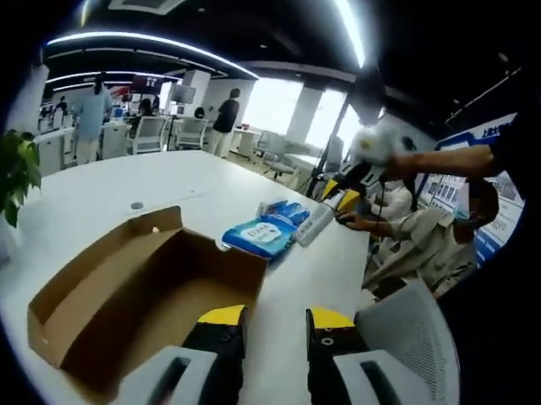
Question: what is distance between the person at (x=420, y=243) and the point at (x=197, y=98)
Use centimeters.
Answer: 580

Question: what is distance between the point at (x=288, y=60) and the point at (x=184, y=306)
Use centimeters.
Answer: 461

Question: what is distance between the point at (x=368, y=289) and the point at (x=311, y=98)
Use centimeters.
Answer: 433

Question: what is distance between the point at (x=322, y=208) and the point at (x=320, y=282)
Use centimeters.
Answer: 18

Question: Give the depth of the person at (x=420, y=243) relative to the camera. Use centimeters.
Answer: 68

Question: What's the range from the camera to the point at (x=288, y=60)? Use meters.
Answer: 3.32

